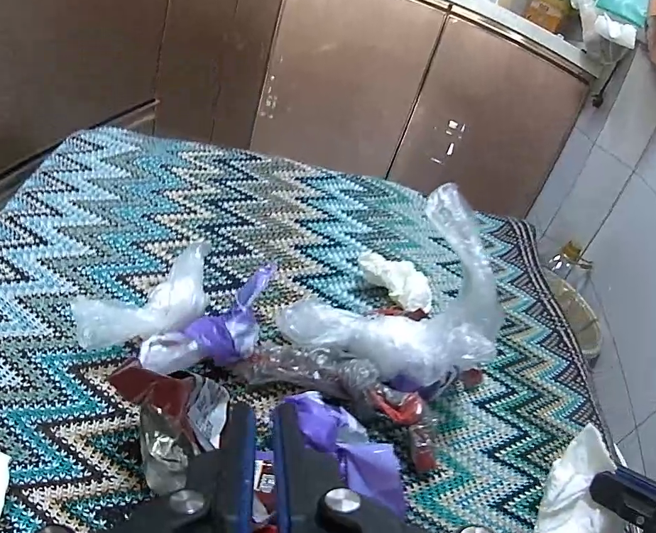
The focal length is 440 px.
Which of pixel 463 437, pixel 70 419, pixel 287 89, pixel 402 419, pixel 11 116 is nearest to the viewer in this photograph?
pixel 70 419

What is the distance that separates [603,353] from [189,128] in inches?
41.95

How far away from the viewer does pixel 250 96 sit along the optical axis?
1201mm

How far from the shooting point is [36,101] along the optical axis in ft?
1.41

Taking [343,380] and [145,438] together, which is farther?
[343,380]

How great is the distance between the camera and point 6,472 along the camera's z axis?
150mm

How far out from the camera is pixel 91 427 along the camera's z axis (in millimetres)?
205

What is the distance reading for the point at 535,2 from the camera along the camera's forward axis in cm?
127.5

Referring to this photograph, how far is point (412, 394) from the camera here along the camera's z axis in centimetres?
26.1

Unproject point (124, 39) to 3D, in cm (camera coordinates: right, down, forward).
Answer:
(-29.4, -35.6, 54.8)

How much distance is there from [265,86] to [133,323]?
1.18m

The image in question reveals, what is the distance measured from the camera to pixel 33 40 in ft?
1.24

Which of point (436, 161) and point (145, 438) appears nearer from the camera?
point (145, 438)

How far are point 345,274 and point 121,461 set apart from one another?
9.69 inches

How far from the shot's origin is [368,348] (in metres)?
0.28

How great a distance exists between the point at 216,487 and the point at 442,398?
25.9cm

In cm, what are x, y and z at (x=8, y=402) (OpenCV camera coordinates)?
(-18.3, 7.7, 19.3)
